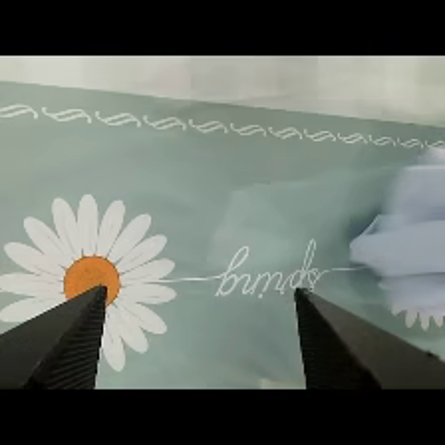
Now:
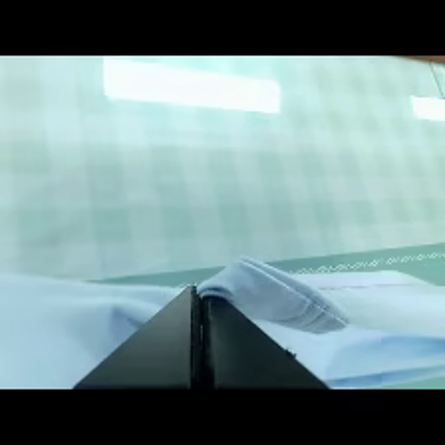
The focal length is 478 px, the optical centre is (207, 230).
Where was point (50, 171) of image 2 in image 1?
out of view
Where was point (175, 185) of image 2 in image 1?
out of view
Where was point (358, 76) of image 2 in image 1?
out of view
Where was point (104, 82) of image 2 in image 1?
out of view
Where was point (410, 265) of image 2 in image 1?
out of view
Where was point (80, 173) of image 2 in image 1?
out of view
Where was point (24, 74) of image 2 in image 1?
out of view
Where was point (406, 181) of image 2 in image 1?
out of view
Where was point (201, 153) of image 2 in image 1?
out of view
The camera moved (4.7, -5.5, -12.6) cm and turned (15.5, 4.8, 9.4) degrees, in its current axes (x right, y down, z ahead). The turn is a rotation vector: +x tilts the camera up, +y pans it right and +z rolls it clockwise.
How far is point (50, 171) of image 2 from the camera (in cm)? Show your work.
In image 1: out of view, so can't triangulate
Depth ≈ 50.9 cm
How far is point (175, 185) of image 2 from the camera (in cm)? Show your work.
In image 1: out of view, so can't triangulate
Depth ≈ 57.7 cm
